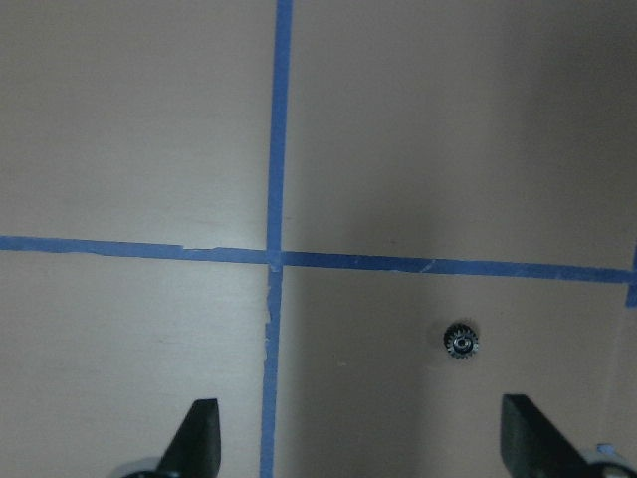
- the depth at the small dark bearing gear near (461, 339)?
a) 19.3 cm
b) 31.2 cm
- b)
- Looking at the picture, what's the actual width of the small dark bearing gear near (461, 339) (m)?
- 0.023 m
